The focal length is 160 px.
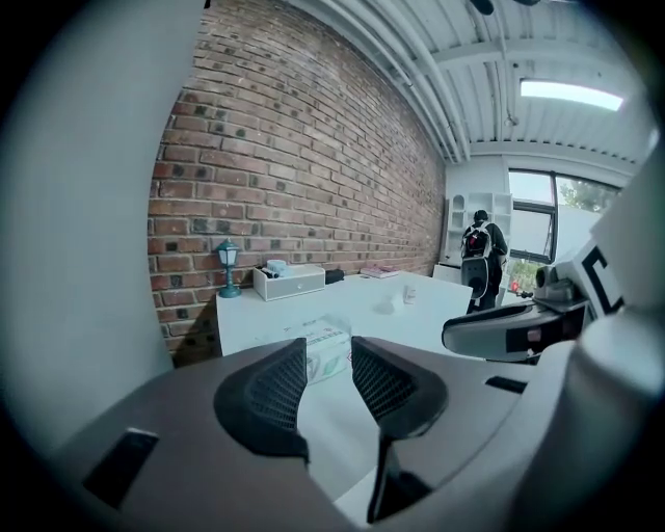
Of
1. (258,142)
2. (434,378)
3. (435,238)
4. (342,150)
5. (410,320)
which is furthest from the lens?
(435,238)

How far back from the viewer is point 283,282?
489mm

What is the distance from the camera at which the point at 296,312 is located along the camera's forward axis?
42.1 centimetres

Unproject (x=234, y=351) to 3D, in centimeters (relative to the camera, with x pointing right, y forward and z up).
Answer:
(-17.2, 23.4, -16.1)

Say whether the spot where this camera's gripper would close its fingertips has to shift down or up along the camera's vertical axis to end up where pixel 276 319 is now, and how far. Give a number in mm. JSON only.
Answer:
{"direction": "down", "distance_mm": 90}

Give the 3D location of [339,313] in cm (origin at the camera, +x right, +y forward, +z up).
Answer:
(2.6, 43.7, -14.6)

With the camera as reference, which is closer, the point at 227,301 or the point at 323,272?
the point at 227,301

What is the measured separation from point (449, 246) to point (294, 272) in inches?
104.07

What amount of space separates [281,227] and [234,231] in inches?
7.05

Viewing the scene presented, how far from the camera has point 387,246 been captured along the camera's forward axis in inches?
45.62

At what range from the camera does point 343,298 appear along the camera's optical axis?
0.548 m

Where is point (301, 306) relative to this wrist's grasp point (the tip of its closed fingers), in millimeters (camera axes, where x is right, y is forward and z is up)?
(-94, 352, -79)

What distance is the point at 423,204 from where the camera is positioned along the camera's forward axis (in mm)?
1578

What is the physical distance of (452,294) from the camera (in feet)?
2.117

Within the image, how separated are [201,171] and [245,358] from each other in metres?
0.586

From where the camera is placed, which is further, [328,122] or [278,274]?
[328,122]

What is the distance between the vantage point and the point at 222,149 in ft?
1.308

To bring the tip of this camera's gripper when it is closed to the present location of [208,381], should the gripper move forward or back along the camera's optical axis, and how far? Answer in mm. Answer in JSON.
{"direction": "back", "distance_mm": 63}

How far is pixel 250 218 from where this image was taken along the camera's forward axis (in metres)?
0.519

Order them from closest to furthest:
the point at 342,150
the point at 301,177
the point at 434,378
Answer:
the point at 434,378 → the point at 301,177 → the point at 342,150

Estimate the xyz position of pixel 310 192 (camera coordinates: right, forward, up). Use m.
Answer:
(-0.088, 0.657, 0.309)

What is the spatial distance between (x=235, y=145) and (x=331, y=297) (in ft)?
2.108

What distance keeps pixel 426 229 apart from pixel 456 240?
0.896m

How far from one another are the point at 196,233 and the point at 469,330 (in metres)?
0.646

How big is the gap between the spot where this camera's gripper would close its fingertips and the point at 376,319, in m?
0.342

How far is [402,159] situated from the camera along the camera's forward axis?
1.142 metres

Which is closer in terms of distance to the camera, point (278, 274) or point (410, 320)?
point (410, 320)
